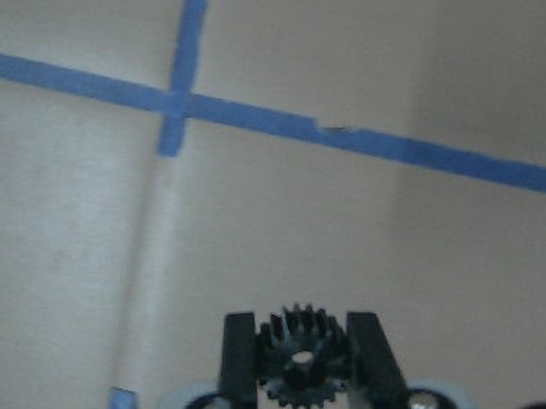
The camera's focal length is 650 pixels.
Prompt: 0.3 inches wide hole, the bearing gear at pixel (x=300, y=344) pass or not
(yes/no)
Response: no

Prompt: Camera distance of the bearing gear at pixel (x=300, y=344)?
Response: 141 millimetres

